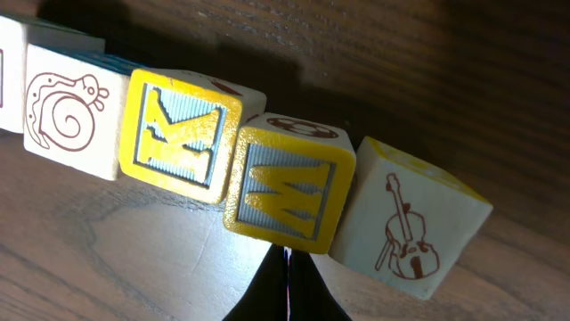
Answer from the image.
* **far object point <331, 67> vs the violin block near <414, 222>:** point <331, 67>
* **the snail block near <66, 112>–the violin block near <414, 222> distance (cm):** 9.5
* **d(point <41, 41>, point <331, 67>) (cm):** 8.3
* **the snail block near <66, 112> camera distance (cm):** 7.7
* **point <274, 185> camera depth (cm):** 7.1
